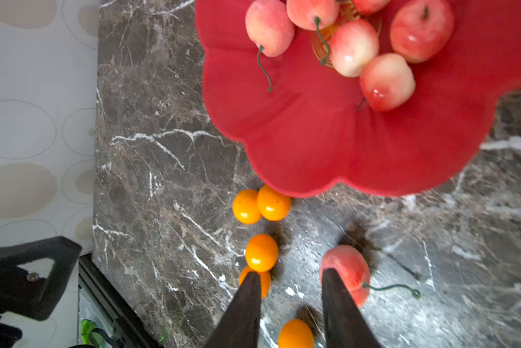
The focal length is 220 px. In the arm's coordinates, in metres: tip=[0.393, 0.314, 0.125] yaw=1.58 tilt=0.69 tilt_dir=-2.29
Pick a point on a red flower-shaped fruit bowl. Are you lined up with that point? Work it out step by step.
Red flower-shaped fruit bowl: pixel (318, 136)
Spot straight below the gripper: (360, 216)
Gap right in the image ≈ -0.030 m
Gap up in the image ≈ 0.062 m
Image right, in the arm's axes = (cos(yaw), sin(yaw)) = (cos(1.58), sin(1.58)) = (-0.009, 1.000)
Image up, in the arm's axes = (-sin(yaw), cos(yaw)) = (-1.000, -0.009)
Move = gap right · image right + gap up · image up = -0.030 · (-0.009, 1.000) + 0.062 · (-1.000, -0.009) = (-0.062, -0.031) m
Target = tip + move = (0.393, 0.314) + (-0.062, -0.031) = (0.331, 0.283) m
Distance to move = √((-0.062)² + (-0.031)²) = 0.069 m
Lined up (within 0.02 m)? 0.069 ≥ 0.02, so no
